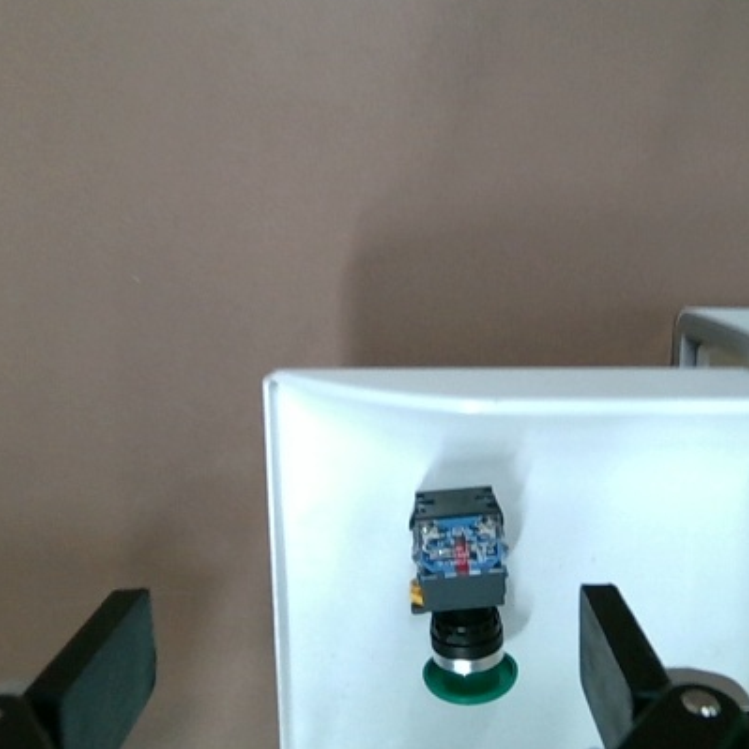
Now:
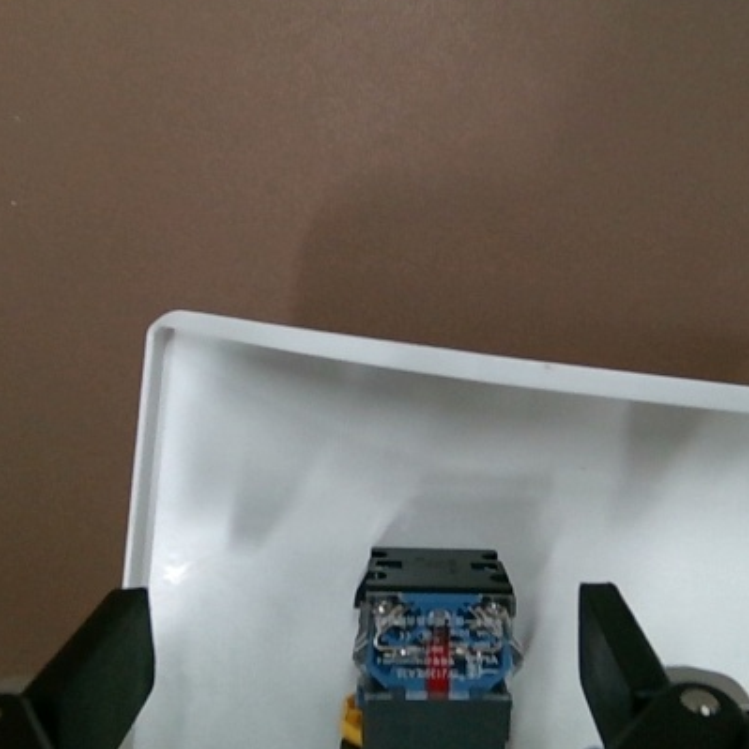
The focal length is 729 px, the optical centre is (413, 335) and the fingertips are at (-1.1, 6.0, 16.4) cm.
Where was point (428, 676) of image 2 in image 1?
[456, 564]
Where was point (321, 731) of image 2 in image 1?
[398, 599]
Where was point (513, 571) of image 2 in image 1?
[502, 498]
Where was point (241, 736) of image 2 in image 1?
[350, 610]
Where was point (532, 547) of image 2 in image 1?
[513, 481]
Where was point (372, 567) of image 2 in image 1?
[417, 505]
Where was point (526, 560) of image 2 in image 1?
[510, 489]
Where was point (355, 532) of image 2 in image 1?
[404, 481]
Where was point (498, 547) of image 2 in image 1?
[492, 483]
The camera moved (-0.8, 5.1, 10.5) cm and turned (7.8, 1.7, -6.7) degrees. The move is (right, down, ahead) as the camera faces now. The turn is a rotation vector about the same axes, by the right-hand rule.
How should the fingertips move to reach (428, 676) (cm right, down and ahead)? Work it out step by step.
In image 1: (456, 564)
Lens distortion: small, but the parallax is too slight for a reliable depth
Depth by eye ~ 15.8 cm
Right of the camera = (x - centre x) * depth / focal length = (428 - 413) * 15.8 / 729 = 0.3 cm
Down from the camera = (y - centre y) * depth / focal length = (676 - 335) * 15.8 / 729 = 7.4 cm
From the fingertips = (right, down, depth) - fingertips = (0.3, 7.4, 15.8) - (-1.1, 6.0, 16.4) = (1.4, 1.4, -0.6) cm
Is that point where the fingertips would close? maybe
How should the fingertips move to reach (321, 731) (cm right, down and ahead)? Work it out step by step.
In image 1: (398, 599)
Lens distortion: small, but the parallax is too slight for a reliable depth
Depth by eye ~ 18.9 cm
Right of the camera = (x - centre x) * depth / focal length = (321 - 413) * 18.9 / 729 = -2.4 cm
Down from the camera = (y - centre y) * depth / focal length = (731 - 335) * 18.9 / 729 = 10.3 cm
From the fingertips = (right, down, depth) - fingertips = (-2.4, 10.3, 18.9) - (-1.1, 6.0, 16.4) = (-1.3, 4.3, 2.5) cm
Is that point where the fingertips would close? no
